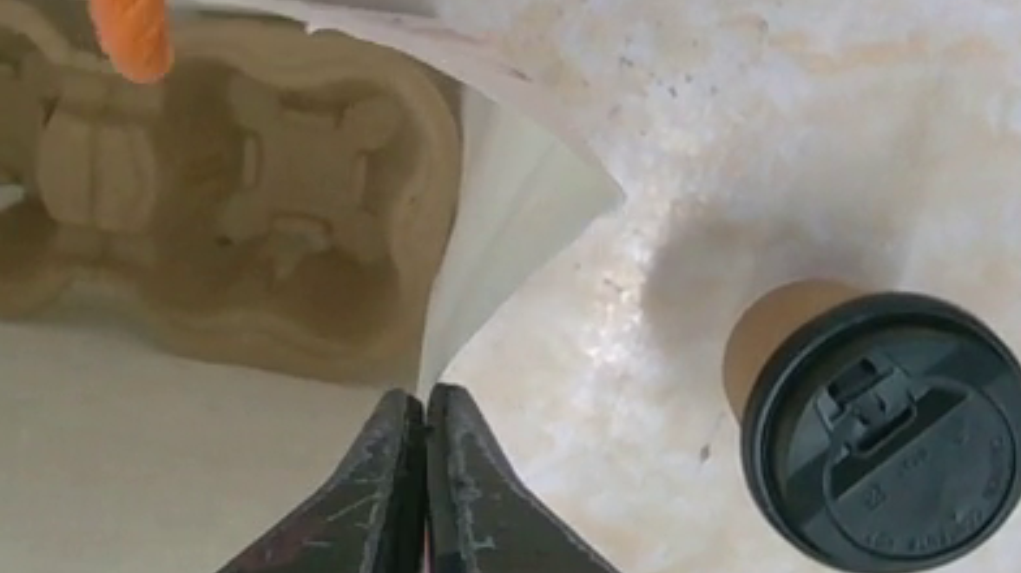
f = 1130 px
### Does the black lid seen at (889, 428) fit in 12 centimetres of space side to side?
Yes.

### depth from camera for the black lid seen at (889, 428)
13.2 inches.

